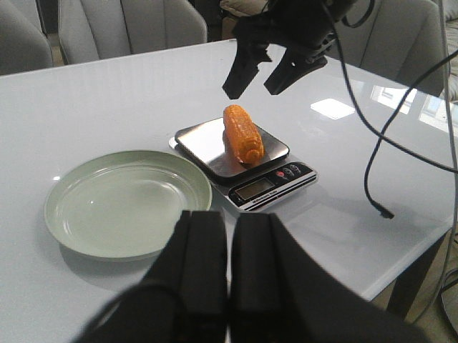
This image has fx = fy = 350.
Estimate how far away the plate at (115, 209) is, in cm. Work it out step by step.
Real span ~ 19.6 cm
Edges: (45, 205), (210, 205)
Apparent span = 210 - 45 = 165 px
Depth = focal length * real span / apparent span = 350 * 19.6 / 165 = 41.6 cm
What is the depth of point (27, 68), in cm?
99.3
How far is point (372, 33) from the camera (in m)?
1.11
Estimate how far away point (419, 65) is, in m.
1.04
